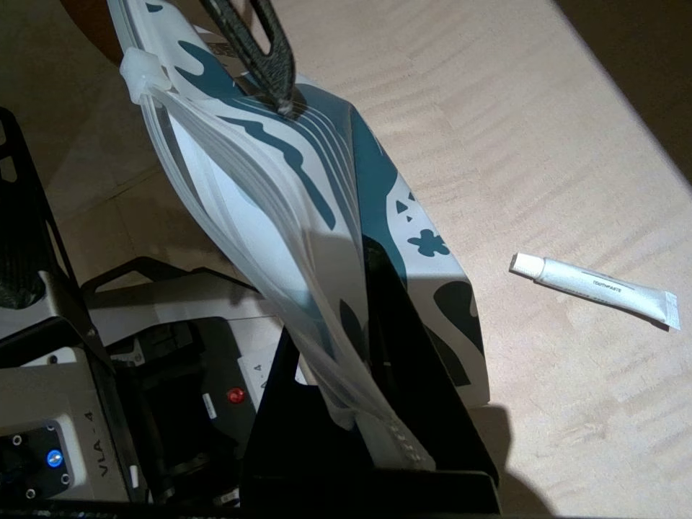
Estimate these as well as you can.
Operator: Which of point <69, 94> and point <648, 175> is the camera farther from?
Robot: Point <69, 94> sits farther back.
Operator: Work out how far point <383, 110> is from point <204, 123>. Use centimeters.
Robot: Somewhere around 20.1 centimeters.
Operator: Say which is nearer to the lens: point <43, 160> or point <568, 155>.
Robot: Point <568, 155> is nearer the lens.
Operator: Which of point <383, 110> and point <110, 404> is the camera farther from?
Robot: Point <110, 404> is deeper.
Operator: Give the depth of point <204, 123> relative to the camera. Use centimeters.
Robot: 7.7 centimeters, roughly.
Operator: Please give distance of point <568, 155> from point <110, 404>. Use centimeters.
Robot: 47.3 centimeters
Operator: If I drew a straight line from point <648, 175> to point <69, 94>, how long would it be, in centimeters?
Robot: Just about 139.3 centimeters.
